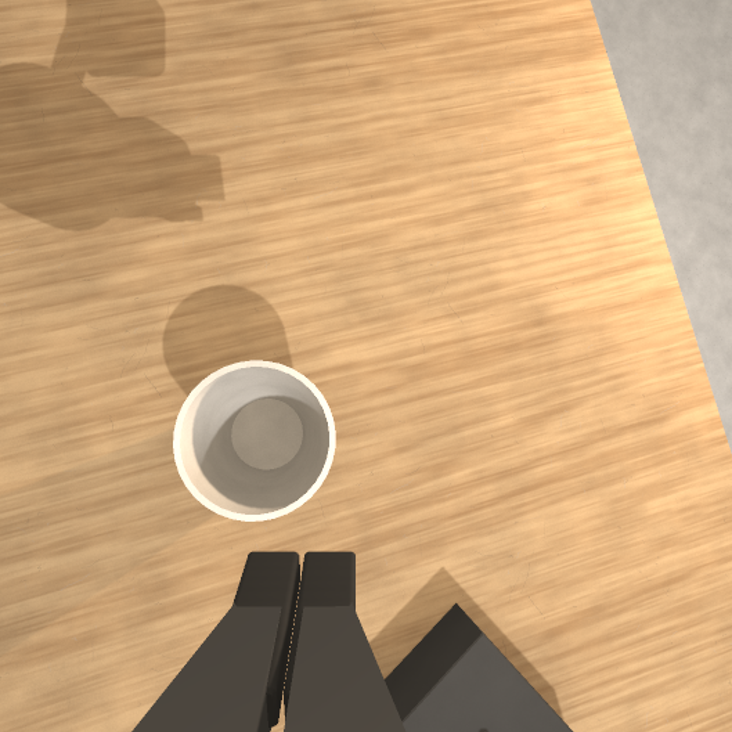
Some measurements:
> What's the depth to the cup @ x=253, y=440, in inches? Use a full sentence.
By my estimate, the cup @ x=253, y=440 is 12.7 inches from the camera.
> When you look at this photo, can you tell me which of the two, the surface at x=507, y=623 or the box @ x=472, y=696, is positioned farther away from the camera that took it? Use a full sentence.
Of the two, the surface at x=507, y=623 and the box @ x=472, y=696, the farther is the surface at x=507, y=623.
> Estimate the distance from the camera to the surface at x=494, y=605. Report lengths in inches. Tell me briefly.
The surface at x=494, y=605 is at a depth of 13.3 inches.
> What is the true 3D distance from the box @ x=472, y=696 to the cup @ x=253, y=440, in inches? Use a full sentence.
A string stretched from the box @ x=472, y=696 to the cup @ x=253, y=440 would measure 7.7 inches.
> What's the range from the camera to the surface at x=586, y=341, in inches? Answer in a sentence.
The distance from the camera to the surface at x=586, y=341 comes out to 14.5 inches.
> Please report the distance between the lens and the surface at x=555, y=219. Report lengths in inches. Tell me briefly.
The depth at the surface at x=555, y=219 is 14.8 inches.
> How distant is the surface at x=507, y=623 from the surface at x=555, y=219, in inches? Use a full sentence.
A straight line from the surface at x=555, y=219 to the surface at x=507, y=623 would be 11.5 inches long.
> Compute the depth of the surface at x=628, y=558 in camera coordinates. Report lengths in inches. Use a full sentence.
The surface at x=628, y=558 appears at a camera distance of 13.9 inches.
